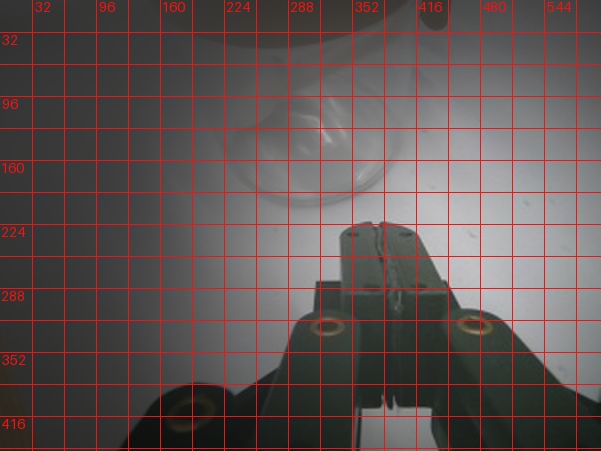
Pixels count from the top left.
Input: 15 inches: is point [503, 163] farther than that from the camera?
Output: no
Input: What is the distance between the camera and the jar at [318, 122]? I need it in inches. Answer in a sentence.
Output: The jar at [318, 122] lies at roughly 7.4 inches from the camera.
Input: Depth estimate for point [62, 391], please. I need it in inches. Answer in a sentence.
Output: Relative to the camera, point [62, 391] sits at a depth of 5.7 inches.
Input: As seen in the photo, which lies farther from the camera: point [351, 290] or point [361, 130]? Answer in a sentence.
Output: In this photo, of point [351, 290] and point [361, 130], the more distant one is point [361, 130].
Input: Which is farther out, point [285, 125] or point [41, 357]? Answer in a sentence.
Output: Between point [285, 125] and point [41, 357], the more distant from the lens is point [285, 125].
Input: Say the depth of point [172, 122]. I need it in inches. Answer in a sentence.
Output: Measured from the camera, point [172, 122] is 7.8 inches away.
